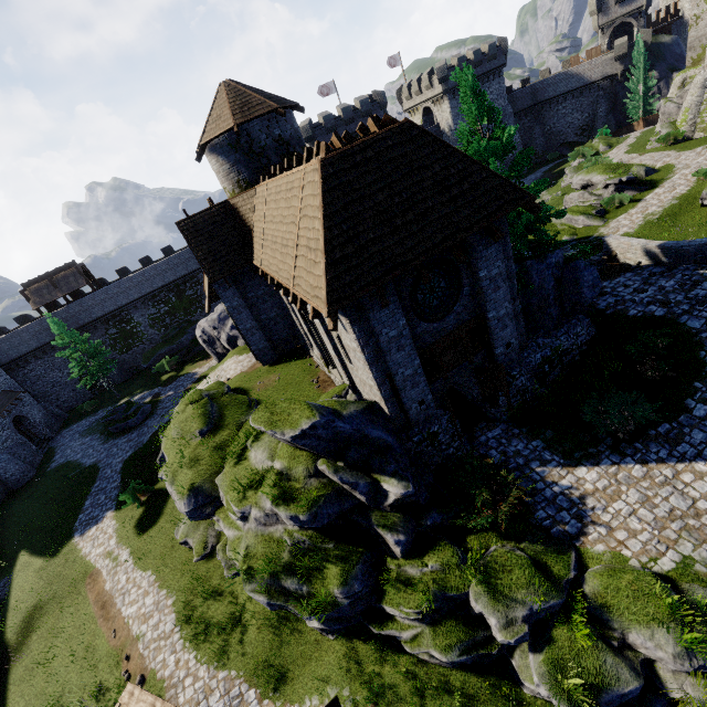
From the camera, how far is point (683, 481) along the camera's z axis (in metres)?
10.2

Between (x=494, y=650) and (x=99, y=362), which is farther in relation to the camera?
(x=99, y=362)

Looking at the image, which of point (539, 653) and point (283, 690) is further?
point (283, 690)

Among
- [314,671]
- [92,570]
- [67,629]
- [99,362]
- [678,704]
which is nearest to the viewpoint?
[678,704]

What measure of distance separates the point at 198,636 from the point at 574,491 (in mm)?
14795

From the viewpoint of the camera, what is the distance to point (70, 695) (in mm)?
13742

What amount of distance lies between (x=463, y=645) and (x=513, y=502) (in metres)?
3.94

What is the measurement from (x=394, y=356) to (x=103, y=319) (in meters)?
44.7

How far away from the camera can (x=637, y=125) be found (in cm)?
4478

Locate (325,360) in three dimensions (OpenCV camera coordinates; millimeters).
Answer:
(-1419, 362, 17812)

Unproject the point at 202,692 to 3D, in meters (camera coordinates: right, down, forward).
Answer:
(-5.19, 11.65, 12.16)

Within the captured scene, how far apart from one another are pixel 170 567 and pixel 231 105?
22942 millimetres

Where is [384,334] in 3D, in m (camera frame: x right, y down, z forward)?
(0.91, -0.56, 10.23)

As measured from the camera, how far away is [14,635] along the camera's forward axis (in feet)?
61.5

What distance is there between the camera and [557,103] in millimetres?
52188

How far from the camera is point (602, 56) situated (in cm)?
4678

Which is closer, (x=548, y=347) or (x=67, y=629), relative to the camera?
(x=548, y=347)

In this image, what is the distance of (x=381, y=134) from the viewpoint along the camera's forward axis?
1002 centimetres

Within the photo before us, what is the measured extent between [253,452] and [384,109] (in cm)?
4593

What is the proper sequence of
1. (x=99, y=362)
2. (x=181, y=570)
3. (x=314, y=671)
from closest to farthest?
(x=314, y=671) < (x=181, y=570) < (x=99, y=362)

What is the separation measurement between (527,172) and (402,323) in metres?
56.6

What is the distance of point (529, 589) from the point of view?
902 centimetres

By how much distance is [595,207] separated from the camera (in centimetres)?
2609
